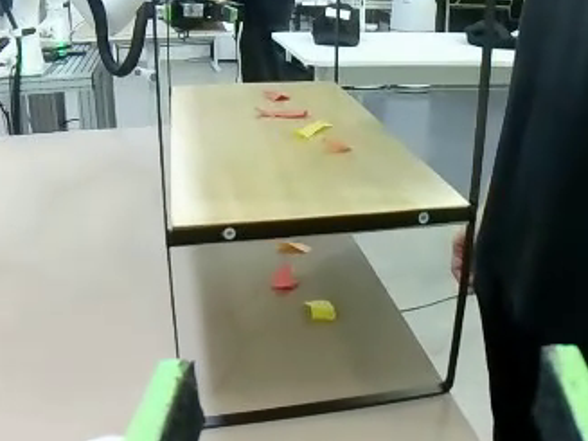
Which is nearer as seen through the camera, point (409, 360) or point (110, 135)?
point (409, 360)

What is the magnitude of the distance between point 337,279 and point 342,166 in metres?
0.193

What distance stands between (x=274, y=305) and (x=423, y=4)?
481.4 centimetres

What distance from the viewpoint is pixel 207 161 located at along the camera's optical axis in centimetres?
51.5

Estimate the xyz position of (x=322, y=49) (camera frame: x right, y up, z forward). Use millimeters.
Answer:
(88, 538, 2000)

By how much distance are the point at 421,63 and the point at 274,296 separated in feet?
4.521

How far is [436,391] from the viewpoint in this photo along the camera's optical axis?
495 millimetres

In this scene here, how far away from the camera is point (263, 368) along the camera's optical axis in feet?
1.742

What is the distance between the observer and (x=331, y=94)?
0.724 metres

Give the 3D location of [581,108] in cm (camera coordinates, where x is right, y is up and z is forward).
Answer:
(26.5, 10.0, 55.3)

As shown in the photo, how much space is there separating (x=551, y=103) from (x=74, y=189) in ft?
2.094

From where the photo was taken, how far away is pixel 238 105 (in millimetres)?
675

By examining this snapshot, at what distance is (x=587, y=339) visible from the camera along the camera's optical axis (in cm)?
60.7

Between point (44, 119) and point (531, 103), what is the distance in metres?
2.650

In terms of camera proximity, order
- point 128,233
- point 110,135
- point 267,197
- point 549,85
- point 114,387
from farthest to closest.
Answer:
point 110,135, point 128,233, point 549,85, point 114,387, point 267,197

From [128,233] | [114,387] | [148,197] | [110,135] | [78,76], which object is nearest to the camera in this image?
[114,387]

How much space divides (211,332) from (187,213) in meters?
0.191

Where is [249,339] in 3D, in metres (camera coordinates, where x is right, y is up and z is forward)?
(-0.040, -0.105, 0.569)

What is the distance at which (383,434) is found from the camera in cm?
45.3

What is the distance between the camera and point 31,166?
97.4 centimetres

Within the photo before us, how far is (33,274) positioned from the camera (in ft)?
2.195

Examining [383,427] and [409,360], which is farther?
[409,360]

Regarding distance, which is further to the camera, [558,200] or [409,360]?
[558,200]
